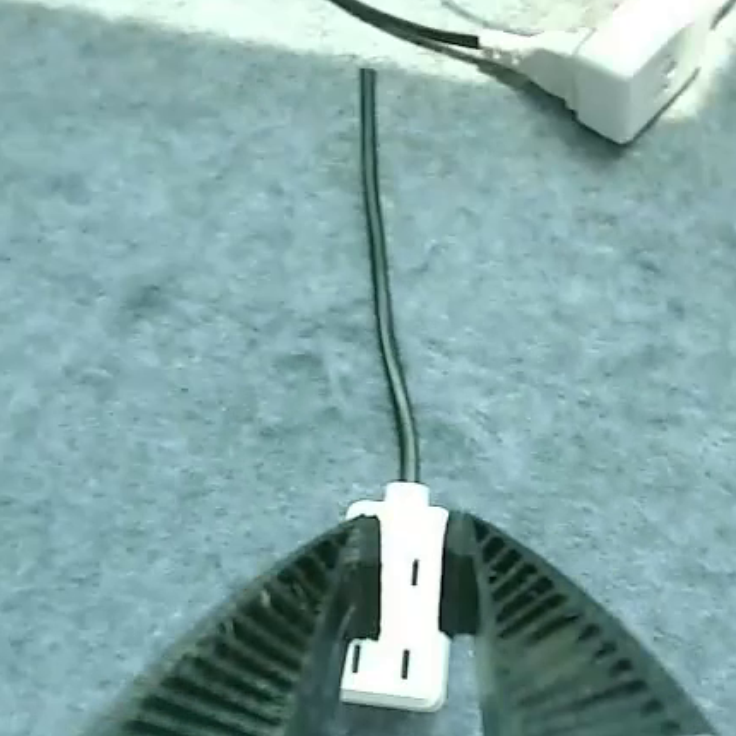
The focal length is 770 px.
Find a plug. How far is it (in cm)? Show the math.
Location: (396, 670)
Edges: (394, 707), (401, 482)
Size in the image = √((401 − 394)² + (707 − 482)²) = 225 px
Physical size ≈ 5.2 cm
Distance from the camera = focal length × physical size ÷ size in the image = 770 × 5.2 ÷ 225 = 17.8 cm
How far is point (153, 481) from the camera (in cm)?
21.7
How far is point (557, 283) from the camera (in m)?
0.228
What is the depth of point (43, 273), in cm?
23.6
